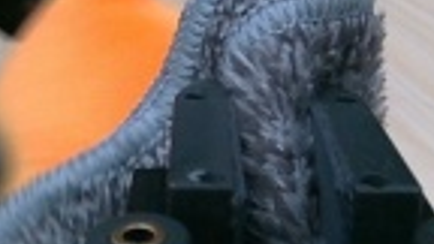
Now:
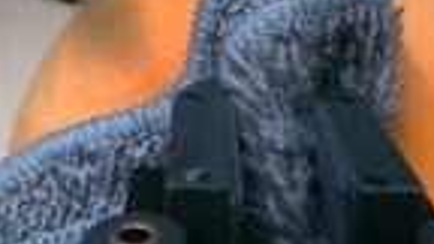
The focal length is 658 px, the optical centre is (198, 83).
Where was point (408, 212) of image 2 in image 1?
on the gripper
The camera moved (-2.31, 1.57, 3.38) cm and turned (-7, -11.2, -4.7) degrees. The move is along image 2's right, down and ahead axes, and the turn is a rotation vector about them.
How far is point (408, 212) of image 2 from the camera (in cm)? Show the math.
In image 1: it moves with the camera, so can't triangulate
Depth: about 7.2 cm
